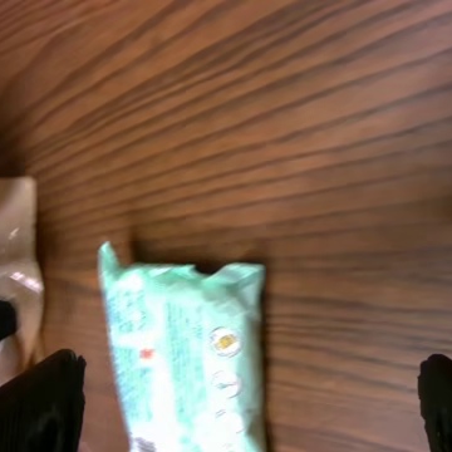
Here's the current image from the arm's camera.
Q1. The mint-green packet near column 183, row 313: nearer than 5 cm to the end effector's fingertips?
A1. nope

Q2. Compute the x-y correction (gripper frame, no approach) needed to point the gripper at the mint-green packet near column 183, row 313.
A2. 3.1 cm left, then 2.8 cm down

